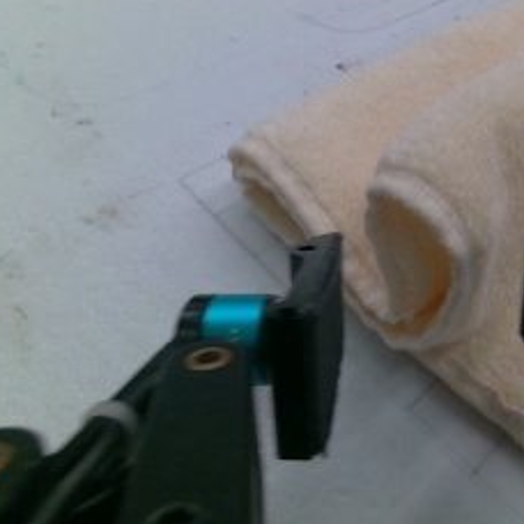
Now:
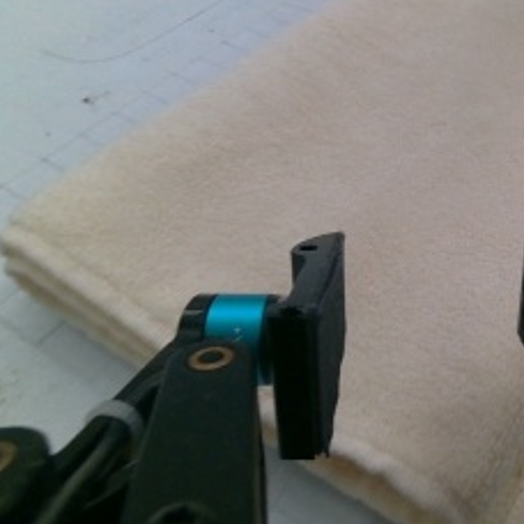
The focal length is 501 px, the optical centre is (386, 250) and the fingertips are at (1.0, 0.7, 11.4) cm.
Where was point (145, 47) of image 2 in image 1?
[394, 24]
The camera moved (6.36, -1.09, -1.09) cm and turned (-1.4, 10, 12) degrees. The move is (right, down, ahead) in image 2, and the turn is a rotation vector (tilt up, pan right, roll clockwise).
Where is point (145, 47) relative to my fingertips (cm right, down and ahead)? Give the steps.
In image 1: (394, 24)
Lens distortion: small
Corrected for the turn = (394, 24) rotated by (1.4, -10, -12) degrees = (256, 17)
Disparity in x = 256 - 145 = 111 px
Pixels from centre = 256 - 386 = -130 px
Depth = (focal length * move right - pixels from centre * move ahead) / disparity = (501 * 6.36 - (-130) * (-1.09)) / 111 = (3186.36 - 141.7) / 111 = 3044.66 / 111 = 27.4 cm
Right of the camera ≈ -13.3 cm
Down from the camera ≈ -11.3 cm
Offset = (right, down, depth) - fingertips = (-13.3, -11.3, 27.4) - (1.0, 0.7, 11.4) = (-14.3, -12.0, 16.0) cm
Between the fingers? no
